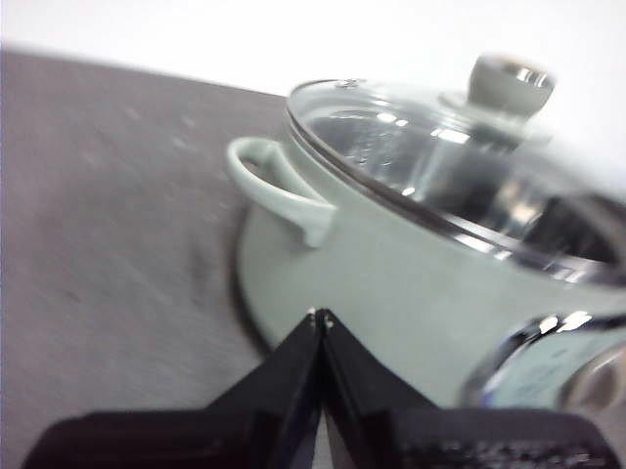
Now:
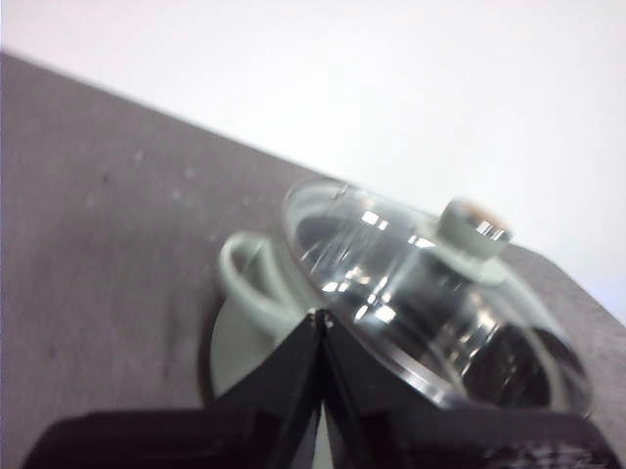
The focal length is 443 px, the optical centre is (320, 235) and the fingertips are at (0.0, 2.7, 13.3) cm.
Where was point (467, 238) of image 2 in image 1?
[505, 91]
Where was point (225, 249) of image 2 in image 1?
[231, 148]
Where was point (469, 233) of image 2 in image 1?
[508, 84]
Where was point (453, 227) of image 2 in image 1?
[487, 81]
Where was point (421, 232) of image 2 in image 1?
[449, 102]
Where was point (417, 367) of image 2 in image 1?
[476, 228]
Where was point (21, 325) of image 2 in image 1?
[35, 276]
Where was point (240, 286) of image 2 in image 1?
[257, 179]
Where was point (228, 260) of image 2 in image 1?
[236, 156]
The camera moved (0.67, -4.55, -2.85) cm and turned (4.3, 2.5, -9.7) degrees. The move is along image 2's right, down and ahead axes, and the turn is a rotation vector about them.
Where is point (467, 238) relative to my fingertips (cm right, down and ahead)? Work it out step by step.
In image 1: (505, 91)
Lens distortion: small
With the camera's turn undone = (505, 91) rotated by (-4.3, -2.5, 9.7) degrees = (498, 159)
Parallax in y = 159 - 238 = -79 px
Pixels from centre = 159 - 235 = -76 px
Depth = (focal length * move down - pixels from centre * move ahead) / parallax = (443 * (-4.55) - (-76) * (-2.85)) / (-79) = (-2015.65 - 216.6) / (-79) = -2232.25 / (-79) = 28.3 cm
Right of the camera = (x - centre x) * depth / focal length = (467 - 320) * 28.3 / 443 = 9.4 cm
Down from the camera = (y - centre y) * depth / focal length = (238 - 235) * 28.3 / 443 = 0.2 cm
Offset = (right, down, depth) - fingertips = (9.4, 0.2, 28.3) - (0.0, 2.7, 13.3) = (9.4, -2.5, 15.0) cm
If I closed now, would that point be between the fingertips? no
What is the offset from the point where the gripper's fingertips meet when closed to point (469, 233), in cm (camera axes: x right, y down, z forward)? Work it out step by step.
In image 1: (508, 84)
Lens distortion: small
With the camera's turn undone = (508, 84) rotated by (-4.3, -2.5, 9.7) degrees = (501, 153)
Parallax in y = 153 - 233 = -80 px
Pixels from centre = 153 - 235 = -82 px
Depth = (focal length * move down - pixels from centre * move ahead) / parallax = (443 * (-4.55) - (-82) * (-2.85)) / (-80) = (-2015.65 - 233.7) / (-80) = -2249.35 / (-80) = 28.1 cm
Right of the camera = (x - centre x) * depth / focal length = (469 - 320) * 28.1 / 443 = 9.5 cm
Down from the camera = (y - centre y) * depth / focal length = (233 - 235) * 28.1 / 443 = -0.1 cm
Offset = (right, down, depth) - fingertips = (9.5, -0.1, 28.1) - (0.0, 2.7, 13.3) = (9.5, -2.8, 14.8) cm
If I closed now, would that point be between the fingertips? no
